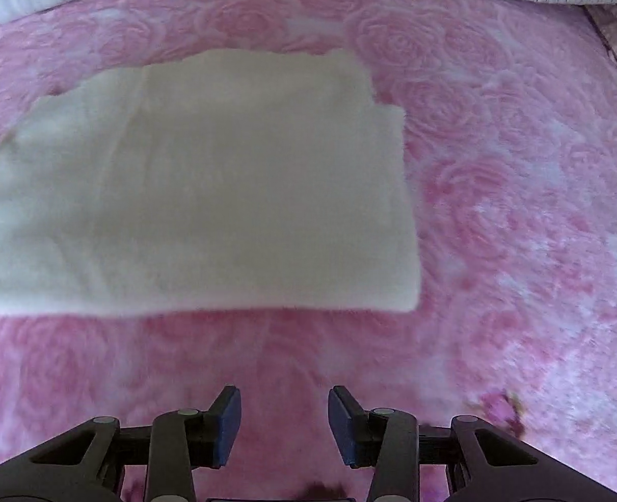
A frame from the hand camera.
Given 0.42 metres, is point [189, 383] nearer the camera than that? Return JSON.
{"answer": true}
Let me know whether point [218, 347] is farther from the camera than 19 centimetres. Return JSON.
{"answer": true}
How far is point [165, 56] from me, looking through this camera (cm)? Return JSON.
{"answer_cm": 42.6}
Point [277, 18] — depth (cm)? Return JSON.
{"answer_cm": 45.1}
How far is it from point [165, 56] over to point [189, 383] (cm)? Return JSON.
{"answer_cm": 40.1}
